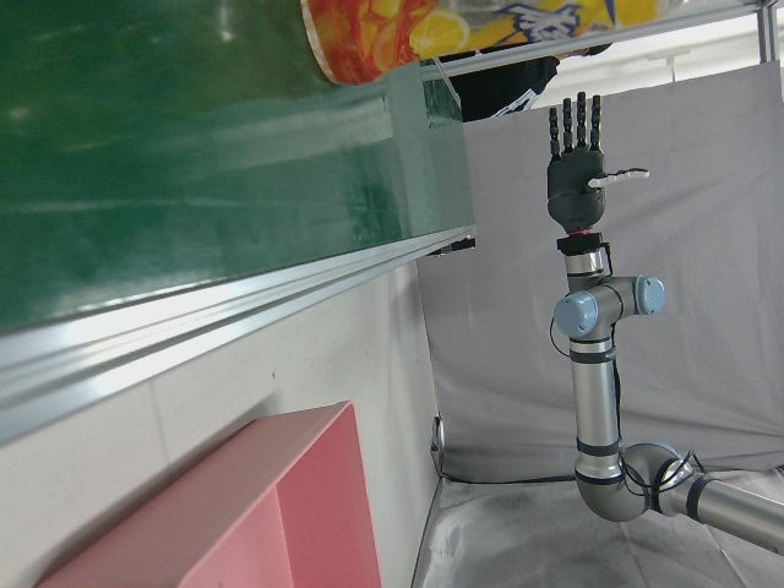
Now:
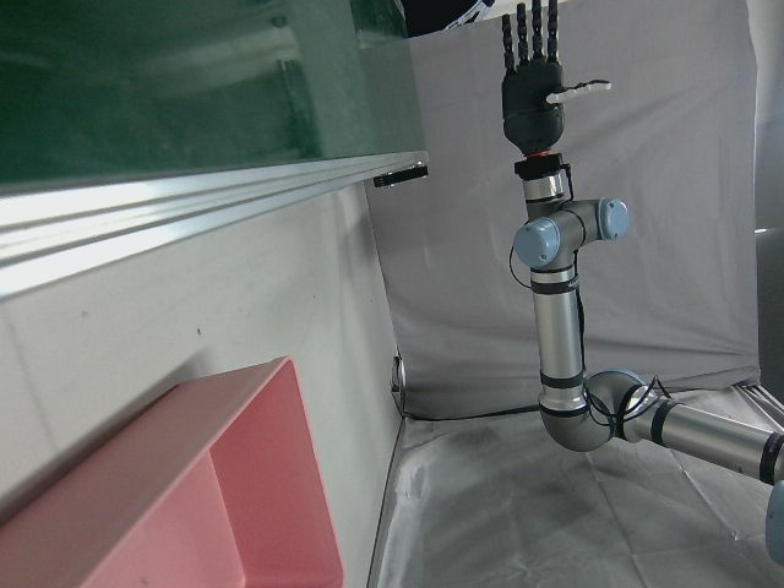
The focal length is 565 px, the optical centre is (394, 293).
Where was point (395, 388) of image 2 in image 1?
[434, 448]
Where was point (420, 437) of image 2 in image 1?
[456, 498]
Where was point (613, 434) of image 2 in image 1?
[648, 506]
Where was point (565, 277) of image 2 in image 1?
[602, 348]
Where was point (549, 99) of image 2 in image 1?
[591, 183]
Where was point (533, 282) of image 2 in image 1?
[572, 351]
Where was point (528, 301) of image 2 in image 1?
[567, 370]
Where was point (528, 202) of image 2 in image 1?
[569, 276]
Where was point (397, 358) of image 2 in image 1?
[437, 418]
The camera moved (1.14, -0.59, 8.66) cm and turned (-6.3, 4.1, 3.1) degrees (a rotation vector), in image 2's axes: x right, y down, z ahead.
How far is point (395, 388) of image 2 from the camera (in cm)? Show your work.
Same point in image 1: (434, 448)
Lens distortion: small
With the camera's turn undone = (434, 448) rotated by (6.3, -4.1, -3.1) degrees = (399, 381)
Parallax in y = 381 - 388 = -7 px, too small to triangulate
Depth by eye ≈ 145.1 cm
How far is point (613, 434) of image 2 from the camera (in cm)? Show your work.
Same point in image 1: (648, 506)
Lens distortion: small
With the camera's turn undone = (648, 506) rotated by (6.3, -4.1, -3.1) degrees = (602, 421)
Parallax in y = 421 - 434 = -13 px
Pixels from centre = 421 - 293 = 128 px
Depth = (focal length × move down - pixels from centre × move ahead) / parallax = (565 × (-0.59) - 128 × 8.66) / (-13) = (-333.35 - 1108.48) / (-13) = -1441.83 / (-13) = 110.9 cm
